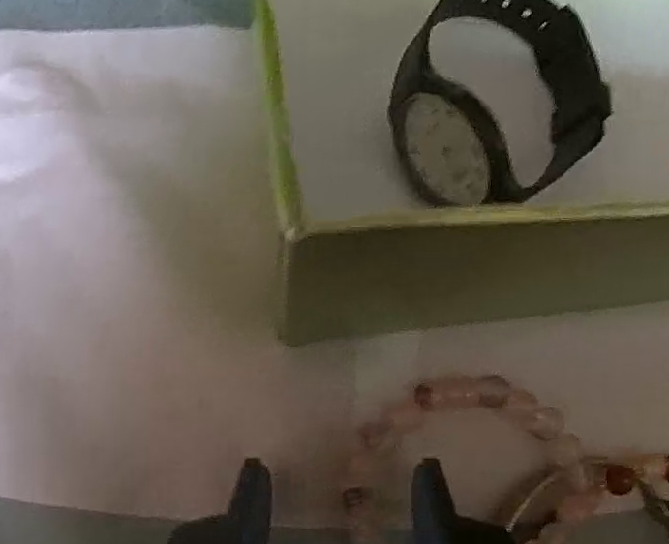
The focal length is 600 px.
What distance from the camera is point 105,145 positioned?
143 millimetres

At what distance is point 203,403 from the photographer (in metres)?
0.13

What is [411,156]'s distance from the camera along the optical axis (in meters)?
0.14

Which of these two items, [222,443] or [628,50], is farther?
[628,50]

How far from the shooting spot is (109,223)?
13.7cm

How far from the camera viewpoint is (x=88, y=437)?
0.403 feet

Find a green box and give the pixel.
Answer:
[531,279]

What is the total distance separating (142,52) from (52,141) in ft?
0.12

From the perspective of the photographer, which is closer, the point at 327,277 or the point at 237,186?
the point at 327,277

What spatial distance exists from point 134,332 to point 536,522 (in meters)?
0.10

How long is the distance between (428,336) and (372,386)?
0.02 meters

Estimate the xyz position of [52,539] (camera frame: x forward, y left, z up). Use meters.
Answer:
(0.115, 0.065, -0.060)

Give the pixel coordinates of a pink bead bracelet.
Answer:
(453, 415)

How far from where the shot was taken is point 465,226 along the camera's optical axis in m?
0.07

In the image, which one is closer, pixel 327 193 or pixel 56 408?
pixel 56 408

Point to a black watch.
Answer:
(492, 95)

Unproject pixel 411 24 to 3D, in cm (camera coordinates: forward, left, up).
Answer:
(16.3, -2.2, 7.2)

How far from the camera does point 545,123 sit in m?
0.16

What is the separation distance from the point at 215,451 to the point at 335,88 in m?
0.10

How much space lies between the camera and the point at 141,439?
0.12 m
